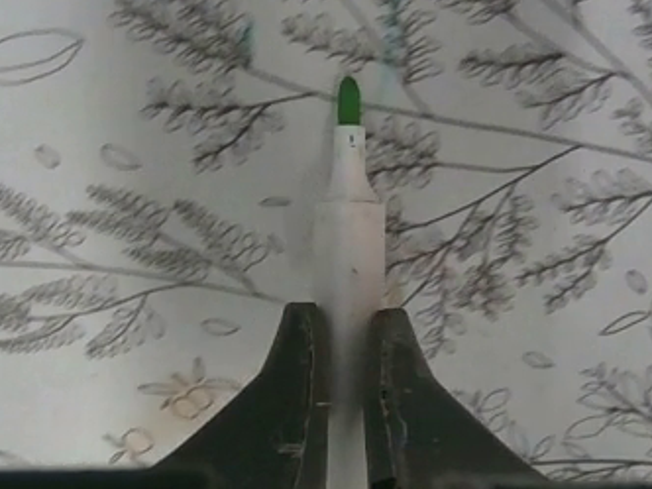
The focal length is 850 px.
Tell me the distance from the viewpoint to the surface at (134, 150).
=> About 15.5cm from the camera.
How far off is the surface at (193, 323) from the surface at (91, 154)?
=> Roughly 3.7cm.
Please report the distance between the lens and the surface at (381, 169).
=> 15.4cm.
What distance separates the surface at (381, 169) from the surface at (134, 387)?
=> roughly 6.5cm
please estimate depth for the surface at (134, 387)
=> The depth is 17.0cm.
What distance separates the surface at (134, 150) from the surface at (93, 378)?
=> That's roughly 4.7cm.
